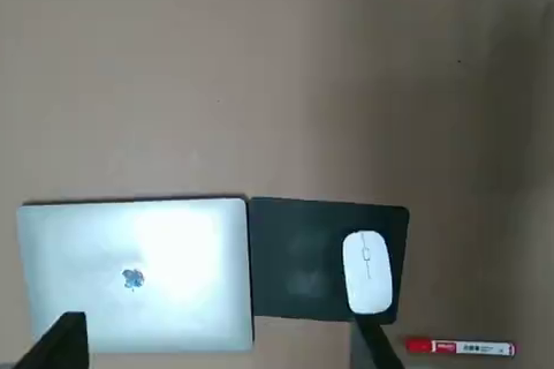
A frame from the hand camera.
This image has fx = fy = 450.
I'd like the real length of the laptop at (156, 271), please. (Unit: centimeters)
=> I make the laptop at (156, 271) about 30.3 cm.
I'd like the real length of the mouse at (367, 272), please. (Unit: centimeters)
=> I make the mouse at (367, 272) about 10.8 cm.
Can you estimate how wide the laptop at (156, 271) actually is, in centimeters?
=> Maybe 20.9 cm.
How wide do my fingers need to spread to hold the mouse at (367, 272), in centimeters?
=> About 5.8 cm across.
